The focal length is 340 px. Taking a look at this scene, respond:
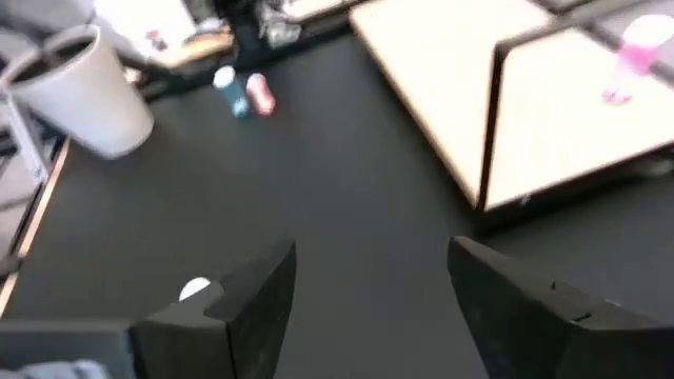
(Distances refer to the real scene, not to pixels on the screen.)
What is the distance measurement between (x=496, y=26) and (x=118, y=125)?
1.693 feet

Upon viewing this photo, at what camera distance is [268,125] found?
0.469m

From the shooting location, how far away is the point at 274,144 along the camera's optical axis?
44.2 cm

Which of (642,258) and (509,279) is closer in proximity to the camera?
(509,279)

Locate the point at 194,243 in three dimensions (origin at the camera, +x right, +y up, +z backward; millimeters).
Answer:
(-158, -58, -372)

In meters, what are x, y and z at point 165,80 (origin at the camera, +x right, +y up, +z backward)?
(-0.286, 0.183, -0.560)

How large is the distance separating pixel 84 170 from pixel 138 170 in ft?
0.343

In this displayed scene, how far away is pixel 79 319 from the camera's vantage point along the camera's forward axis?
34.5 centimetres

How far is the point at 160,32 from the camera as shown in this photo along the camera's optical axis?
2014 mm

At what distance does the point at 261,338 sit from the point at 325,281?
241mm

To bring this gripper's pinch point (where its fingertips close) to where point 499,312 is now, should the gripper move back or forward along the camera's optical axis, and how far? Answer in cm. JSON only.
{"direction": "back", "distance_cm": 3.2}

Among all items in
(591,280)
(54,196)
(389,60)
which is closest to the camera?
(591,280)

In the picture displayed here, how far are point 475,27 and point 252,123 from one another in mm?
316

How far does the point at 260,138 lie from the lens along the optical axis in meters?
0.456

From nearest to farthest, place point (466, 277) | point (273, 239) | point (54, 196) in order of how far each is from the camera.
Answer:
point (466, 277), point (273, 239), point (54, 196)

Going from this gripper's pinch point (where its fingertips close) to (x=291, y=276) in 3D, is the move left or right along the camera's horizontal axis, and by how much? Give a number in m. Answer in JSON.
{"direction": "left", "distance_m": 0.024}

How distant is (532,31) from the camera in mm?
170

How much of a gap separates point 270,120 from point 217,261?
214 millimetres

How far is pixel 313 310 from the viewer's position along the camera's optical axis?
0.970 feet

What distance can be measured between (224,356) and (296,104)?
45.5 centimetres

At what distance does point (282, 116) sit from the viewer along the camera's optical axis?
1.556 ft

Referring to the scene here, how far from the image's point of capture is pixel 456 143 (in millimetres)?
315

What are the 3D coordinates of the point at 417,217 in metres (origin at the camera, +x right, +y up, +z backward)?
(0.076, -0.025, -0.328)

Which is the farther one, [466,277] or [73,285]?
[73,285]

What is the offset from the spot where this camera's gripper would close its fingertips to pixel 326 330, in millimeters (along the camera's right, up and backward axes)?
(-20, -97, -174)

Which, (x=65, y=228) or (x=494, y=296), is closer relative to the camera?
(x=494, y=296)

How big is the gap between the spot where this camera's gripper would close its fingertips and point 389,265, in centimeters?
20.4
